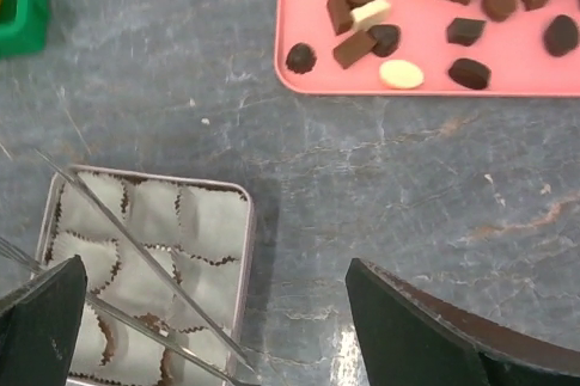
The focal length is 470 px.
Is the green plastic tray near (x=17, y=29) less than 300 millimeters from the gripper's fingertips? No
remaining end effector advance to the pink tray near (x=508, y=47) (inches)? 12.2 inches in the pointing direction.
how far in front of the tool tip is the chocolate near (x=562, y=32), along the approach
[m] 0.303 meters ahead.
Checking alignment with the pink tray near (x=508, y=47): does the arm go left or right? Right, no doubt.
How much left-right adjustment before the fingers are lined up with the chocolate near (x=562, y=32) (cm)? 31.0 centimeters right, more or less.
